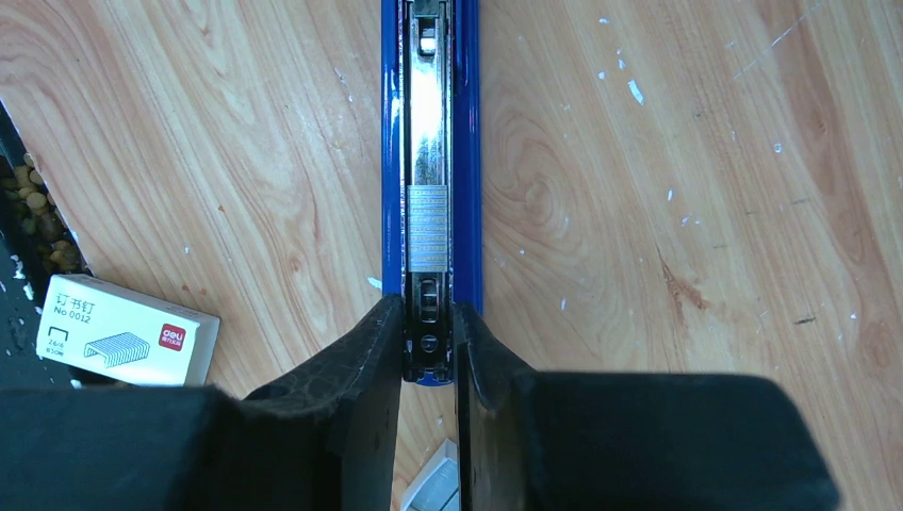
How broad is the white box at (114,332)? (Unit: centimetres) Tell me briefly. To fit around the white box at (114,332), the fingers should spread 3.1 centimetres.
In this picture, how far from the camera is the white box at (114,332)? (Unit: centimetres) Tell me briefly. The camera is separated from the white box at (114,332) by 15.7 centimetres.
